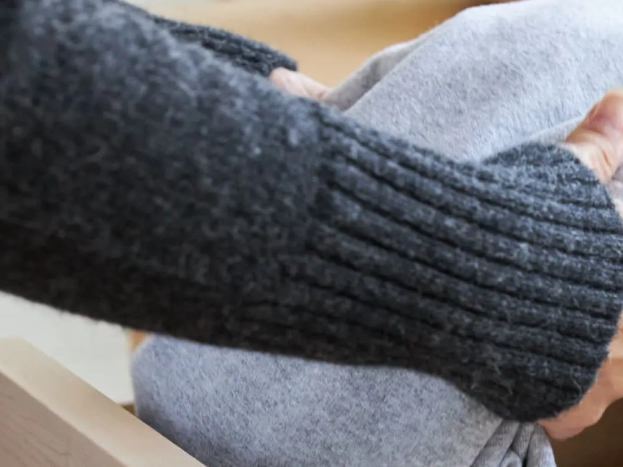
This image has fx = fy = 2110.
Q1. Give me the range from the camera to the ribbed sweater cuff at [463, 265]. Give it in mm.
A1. 841

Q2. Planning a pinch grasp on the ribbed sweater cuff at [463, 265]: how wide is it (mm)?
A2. 91

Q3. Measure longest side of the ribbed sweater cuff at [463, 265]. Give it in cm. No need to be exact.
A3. 13

